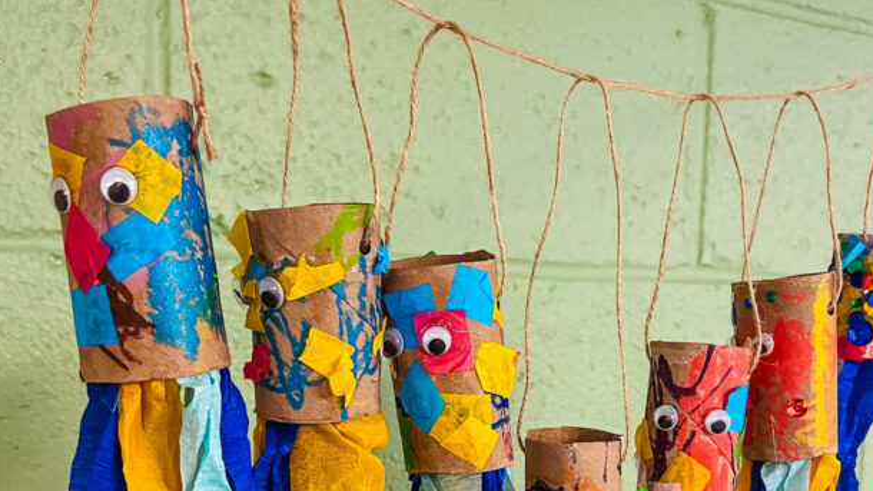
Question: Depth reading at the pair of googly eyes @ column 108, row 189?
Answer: The pair of googly eyes @ column 108, row 189 is at a depth of 54.3 cm.

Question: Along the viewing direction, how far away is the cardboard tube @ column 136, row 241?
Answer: The cardboard tube @ column 136, row 241 appears at a camera distance of 54.7 cm.

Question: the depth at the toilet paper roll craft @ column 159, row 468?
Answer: The range from the camera to the toilet paper roll craft @ column 159, row 468 is 55.9 cm.

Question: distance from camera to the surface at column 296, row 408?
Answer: The estimated depth of the surface at column 296, row 408 from the camera is 57.8 cm.

